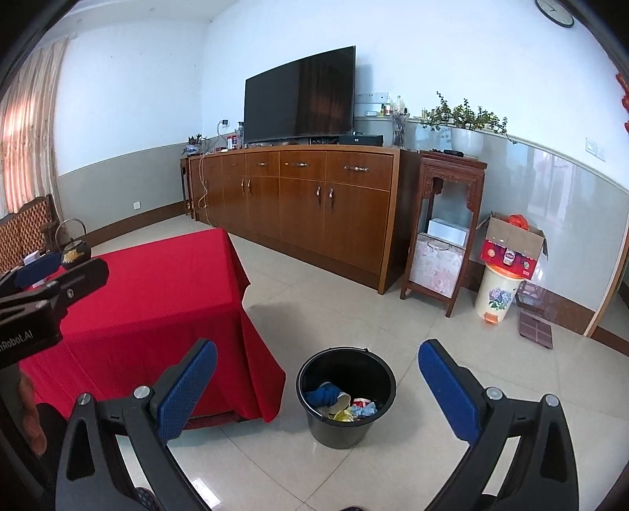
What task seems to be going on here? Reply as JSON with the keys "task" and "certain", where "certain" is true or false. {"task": "possibly putting rubbish in a bin or tidying a room", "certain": false}
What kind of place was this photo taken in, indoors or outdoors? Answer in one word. Indoors
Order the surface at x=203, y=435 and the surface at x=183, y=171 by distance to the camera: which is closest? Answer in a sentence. When the surface at x=203, y=435 and the surface at x=183, y=171 are compared by distance to the camera, the closer is the surface at x=203, y=435.
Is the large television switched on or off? It looks switched off
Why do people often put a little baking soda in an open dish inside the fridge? To absorb bad smells
